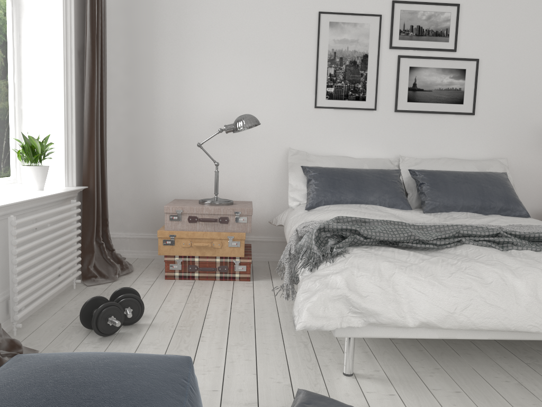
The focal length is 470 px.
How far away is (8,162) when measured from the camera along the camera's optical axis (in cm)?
311

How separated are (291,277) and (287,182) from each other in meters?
1.64

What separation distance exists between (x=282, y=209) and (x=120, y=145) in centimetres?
151

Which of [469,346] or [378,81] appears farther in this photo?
[378,81]

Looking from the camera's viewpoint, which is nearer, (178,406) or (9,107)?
(178,406)

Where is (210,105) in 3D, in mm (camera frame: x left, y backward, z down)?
(520, -4061, -845)

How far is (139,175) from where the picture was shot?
4.09 metres

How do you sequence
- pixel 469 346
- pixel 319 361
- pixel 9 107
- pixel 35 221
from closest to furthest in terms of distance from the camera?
1. pixel 319 361
2. pixel 469 346
3. pixel 35 221
4. pixel 9 107

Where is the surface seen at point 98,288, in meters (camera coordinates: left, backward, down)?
(1.18, -3.23, 0.58)

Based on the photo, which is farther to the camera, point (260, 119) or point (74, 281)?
point (260, 119)

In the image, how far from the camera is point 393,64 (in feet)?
13.4

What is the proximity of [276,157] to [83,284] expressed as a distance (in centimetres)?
187

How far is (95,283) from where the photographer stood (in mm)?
3294

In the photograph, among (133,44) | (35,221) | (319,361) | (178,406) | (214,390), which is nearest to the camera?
(178,406)

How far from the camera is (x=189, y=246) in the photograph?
346cm

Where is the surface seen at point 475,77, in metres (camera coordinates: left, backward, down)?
(-1.80, -4.14, -1.11)

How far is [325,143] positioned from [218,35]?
51.3 inches

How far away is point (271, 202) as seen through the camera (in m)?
4.18

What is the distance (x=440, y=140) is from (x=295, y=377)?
2.89 m

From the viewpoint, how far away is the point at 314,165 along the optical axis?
3.86 m

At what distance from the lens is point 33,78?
10.4 feet

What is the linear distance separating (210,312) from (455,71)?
9.81 ft

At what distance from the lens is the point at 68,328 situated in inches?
98.0
